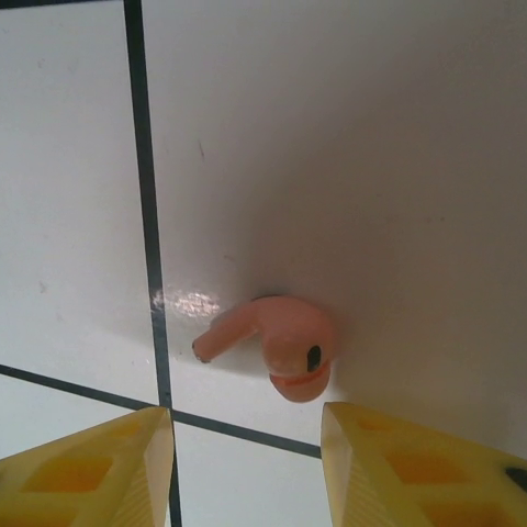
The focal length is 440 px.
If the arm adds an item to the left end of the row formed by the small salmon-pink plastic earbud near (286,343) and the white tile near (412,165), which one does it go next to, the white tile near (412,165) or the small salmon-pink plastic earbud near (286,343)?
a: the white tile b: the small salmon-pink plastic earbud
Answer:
b
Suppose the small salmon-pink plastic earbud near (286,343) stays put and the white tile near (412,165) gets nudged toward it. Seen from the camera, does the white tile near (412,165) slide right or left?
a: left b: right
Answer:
a
